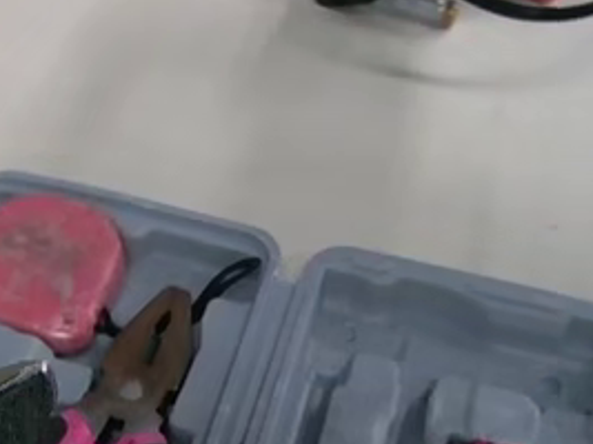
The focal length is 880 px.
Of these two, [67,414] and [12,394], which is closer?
[12,394]

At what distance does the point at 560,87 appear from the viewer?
418 mm

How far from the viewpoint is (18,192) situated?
33.0 cm

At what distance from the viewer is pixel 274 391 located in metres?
0.27

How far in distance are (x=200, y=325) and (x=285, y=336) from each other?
0.03m

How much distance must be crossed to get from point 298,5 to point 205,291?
201 millimetres

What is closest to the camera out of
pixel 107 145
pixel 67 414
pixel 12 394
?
pixel 12 394

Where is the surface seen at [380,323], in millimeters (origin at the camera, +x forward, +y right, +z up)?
(302, 29, -35)

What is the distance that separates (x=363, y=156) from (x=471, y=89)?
71mm

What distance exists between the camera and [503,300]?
0.30 m

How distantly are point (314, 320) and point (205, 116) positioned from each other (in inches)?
5.20

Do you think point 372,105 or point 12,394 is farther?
point 372,105

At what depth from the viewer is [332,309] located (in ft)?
0.99

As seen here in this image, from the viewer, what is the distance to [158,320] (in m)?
0.29

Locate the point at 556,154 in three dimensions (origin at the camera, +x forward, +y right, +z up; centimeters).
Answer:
(38.7, 11.2, 2.9)

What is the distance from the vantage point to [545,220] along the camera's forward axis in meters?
0.36

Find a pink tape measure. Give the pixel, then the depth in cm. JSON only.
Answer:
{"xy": [21, 260], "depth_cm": 29.9}

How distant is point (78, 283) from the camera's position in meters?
0.29
